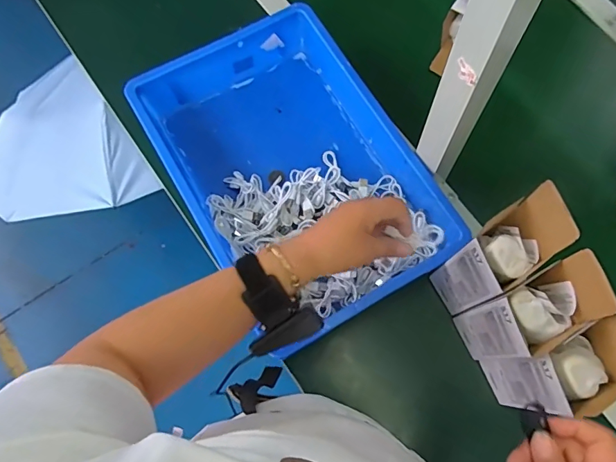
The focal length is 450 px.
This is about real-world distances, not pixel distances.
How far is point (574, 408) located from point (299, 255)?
30.0 cm

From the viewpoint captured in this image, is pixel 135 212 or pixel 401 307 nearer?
pixel 401 307

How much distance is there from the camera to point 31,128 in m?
1.071

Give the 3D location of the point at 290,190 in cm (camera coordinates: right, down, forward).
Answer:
(-2.3, -5.5, 63.4)

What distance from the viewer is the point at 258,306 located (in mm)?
402

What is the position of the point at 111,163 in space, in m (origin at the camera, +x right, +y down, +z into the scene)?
(-0.363, -0.123, 0.881)

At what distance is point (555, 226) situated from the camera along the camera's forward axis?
403 millimetres

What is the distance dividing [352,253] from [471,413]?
0.415 m

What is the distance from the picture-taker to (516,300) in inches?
16.99

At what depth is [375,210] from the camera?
1.394 ft

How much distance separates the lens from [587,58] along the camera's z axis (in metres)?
0.789

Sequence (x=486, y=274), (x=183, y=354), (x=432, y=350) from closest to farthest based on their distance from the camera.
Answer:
(x=183, y=354), (x=486, y=274), (x=432, y=350)

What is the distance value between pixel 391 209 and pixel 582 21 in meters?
0.634

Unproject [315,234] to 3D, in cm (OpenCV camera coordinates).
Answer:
(0.8, 0.4, 42.2)

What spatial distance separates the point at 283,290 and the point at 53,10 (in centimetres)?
73.4

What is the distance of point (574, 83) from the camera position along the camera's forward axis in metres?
0.817

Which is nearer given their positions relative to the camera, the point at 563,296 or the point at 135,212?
the point at 563,296

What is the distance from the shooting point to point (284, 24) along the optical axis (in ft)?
2.289

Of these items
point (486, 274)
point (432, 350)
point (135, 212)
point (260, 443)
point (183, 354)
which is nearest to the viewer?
point (260, 443)

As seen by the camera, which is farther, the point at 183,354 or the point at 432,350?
the point at 432,350

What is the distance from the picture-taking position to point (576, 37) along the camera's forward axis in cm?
79.5

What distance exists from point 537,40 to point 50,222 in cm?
145.1

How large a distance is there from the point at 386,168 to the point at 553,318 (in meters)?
0.326
